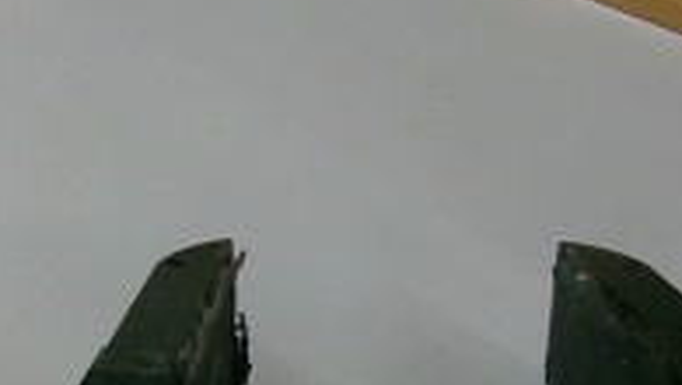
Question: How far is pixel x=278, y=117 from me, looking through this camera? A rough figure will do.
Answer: Maybe 8 inches.

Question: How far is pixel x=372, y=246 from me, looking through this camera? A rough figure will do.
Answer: Maybe 7 inches.

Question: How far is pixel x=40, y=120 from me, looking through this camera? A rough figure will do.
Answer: Maybe 8 inches.

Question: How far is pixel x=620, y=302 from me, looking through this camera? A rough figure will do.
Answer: Maybe 3 inches.

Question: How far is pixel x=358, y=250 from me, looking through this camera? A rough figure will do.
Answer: Maybe 7 inches.

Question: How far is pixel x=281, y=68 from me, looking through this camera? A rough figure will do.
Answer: Maybe 9 inches.

